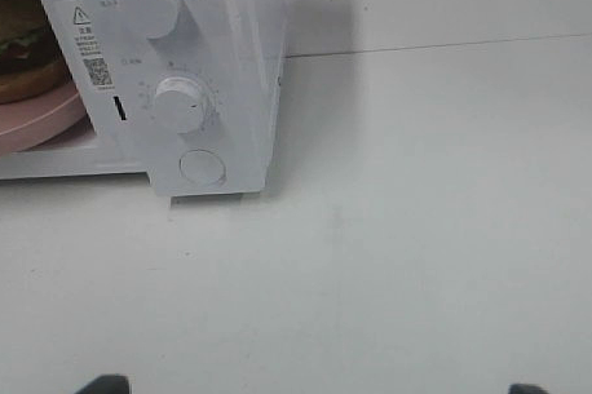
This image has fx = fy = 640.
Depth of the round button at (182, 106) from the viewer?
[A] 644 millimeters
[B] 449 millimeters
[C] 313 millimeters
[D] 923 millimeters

B

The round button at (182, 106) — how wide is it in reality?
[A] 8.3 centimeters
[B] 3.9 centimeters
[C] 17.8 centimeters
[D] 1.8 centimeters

B

